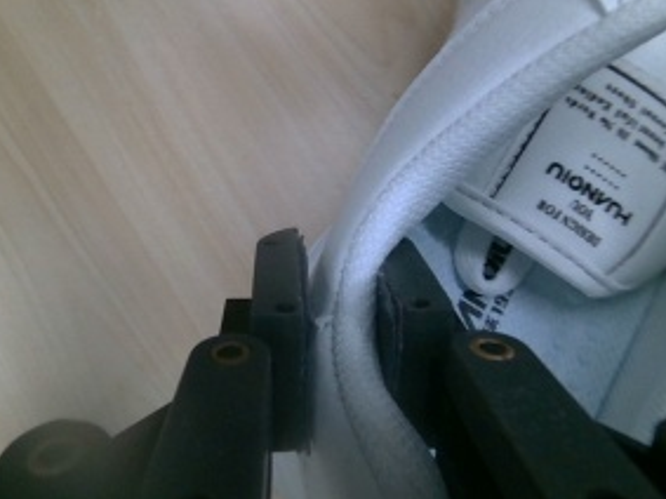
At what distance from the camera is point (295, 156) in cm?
21.6

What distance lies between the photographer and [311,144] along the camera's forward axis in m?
0.217

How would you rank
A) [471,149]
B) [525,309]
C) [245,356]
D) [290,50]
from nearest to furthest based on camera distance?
[245,356], [471,149], [525,309], [290,50]

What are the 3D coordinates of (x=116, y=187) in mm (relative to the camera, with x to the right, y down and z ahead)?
(-91, -26, 207)

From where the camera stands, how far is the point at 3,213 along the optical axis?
0.202 m

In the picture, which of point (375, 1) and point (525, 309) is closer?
point (525, 309)

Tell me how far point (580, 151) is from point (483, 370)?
0.377 feet

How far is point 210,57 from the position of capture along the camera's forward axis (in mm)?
217

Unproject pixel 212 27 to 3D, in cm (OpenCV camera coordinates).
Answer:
(-5.3, -9.8, 21.8)

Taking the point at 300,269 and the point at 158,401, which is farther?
the point at 158,401

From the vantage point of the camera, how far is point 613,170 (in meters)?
0.163

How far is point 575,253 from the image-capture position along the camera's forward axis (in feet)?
0.540

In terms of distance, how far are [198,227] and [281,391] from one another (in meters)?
0.140

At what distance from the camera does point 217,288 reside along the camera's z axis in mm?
208

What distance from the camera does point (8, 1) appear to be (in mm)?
211

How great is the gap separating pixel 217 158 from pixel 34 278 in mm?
91

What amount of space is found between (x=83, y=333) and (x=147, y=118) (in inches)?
3.68
